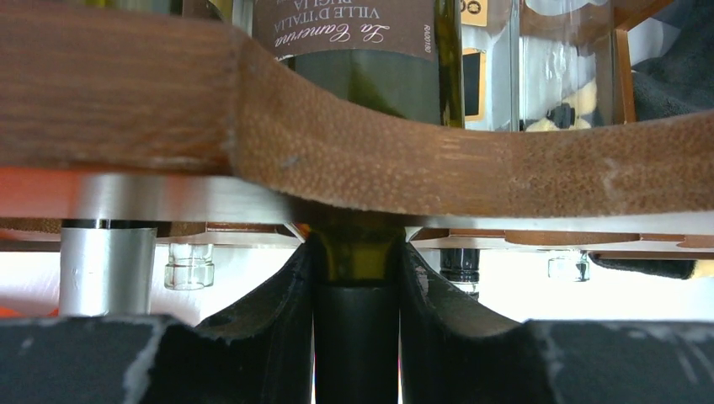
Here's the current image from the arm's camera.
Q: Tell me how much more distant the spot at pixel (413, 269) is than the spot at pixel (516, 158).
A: The spot at pixel (413, 269) sits 45 mm further back.
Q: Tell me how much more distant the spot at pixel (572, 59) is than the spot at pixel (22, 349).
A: The spot at pixel (572, 59) sits 317 mm further back.
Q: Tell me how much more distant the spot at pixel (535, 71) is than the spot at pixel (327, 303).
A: The spot at pixel (535, 71) sits 237 mm further back.
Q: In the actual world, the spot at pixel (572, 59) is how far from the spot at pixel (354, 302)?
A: Estimated: 361 mm.
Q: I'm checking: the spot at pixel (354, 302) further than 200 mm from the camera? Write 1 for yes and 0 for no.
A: 0
